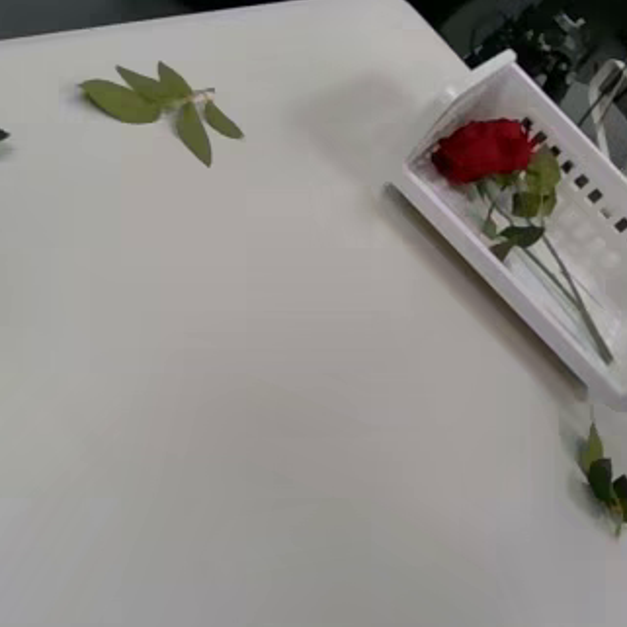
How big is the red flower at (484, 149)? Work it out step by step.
True span ≈ 12.1 cm
Endpoints: (433, 161), (534, 138)
Span in the image = √((534 - 433)² + (161 - 138)²) = 104 px
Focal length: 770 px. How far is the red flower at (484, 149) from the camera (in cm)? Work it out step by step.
Depth = focal length × true span / span in the image = 770 × 12.1 / 104 = 89.6 cm
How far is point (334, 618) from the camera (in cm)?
46.6
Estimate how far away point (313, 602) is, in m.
0.47
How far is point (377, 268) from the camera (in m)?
0.71
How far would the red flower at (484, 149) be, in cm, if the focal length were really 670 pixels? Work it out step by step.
Depth = focal length × true span / span in the image = 670 × 12.1 / 104 = 78.0 cm
